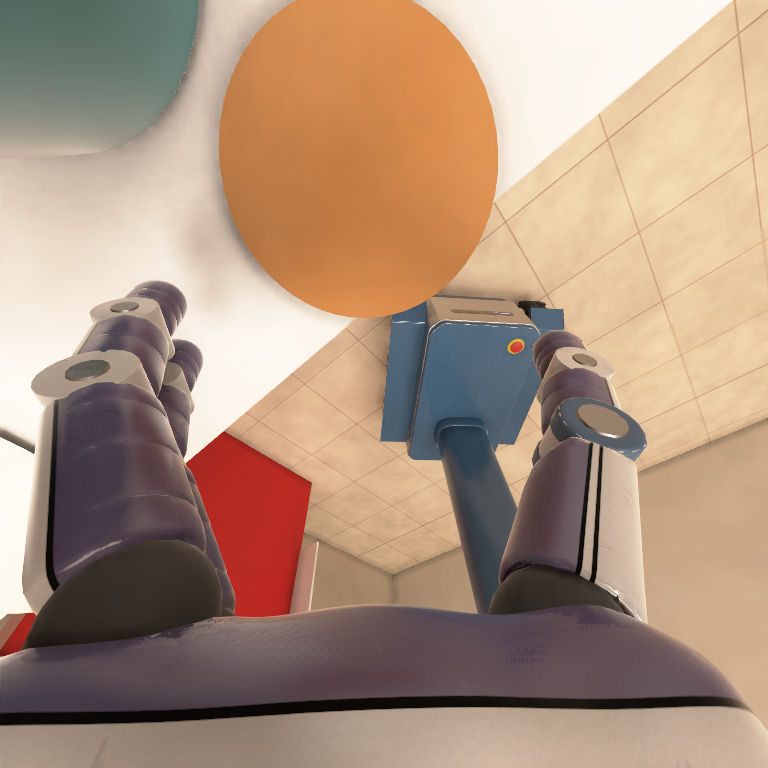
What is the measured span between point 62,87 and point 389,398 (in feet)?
3.394

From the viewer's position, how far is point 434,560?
7.240 feet

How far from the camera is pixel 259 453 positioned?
59.73 inches

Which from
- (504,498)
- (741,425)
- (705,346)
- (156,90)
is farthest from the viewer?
(741,425)

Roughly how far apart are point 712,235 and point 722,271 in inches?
6.10

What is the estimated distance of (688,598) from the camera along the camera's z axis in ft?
4.393

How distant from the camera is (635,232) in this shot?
99.5 cm

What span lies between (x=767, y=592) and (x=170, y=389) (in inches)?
80.29

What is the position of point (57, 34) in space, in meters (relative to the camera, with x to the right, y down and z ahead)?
(-0.062, -0.066, 0.061)

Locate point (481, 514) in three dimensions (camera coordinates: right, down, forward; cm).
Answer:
(23.8, 31.9, 78.7)

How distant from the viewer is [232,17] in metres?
0.097

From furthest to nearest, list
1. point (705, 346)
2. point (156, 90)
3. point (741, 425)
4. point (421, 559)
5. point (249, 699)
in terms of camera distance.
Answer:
point (421, 559) → point (741, 425) → point (705, 346) → point (156, 90) → point (249, 699)

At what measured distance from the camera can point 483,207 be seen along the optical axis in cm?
12.4

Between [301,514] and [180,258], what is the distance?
1.554 metres

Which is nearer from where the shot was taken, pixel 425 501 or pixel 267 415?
pixel 267 415

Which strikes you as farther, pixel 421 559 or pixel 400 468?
pixel 421 559

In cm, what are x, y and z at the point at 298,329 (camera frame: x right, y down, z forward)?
(-4.3, -2.7, 16.0)

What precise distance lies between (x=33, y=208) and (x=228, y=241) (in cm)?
7.2

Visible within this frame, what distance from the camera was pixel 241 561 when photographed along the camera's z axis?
1179mm

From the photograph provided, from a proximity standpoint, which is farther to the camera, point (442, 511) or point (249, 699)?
point (442, 511)

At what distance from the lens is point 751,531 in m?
1.335

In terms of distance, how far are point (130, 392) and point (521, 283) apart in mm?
1186

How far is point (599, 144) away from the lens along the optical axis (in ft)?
2.813
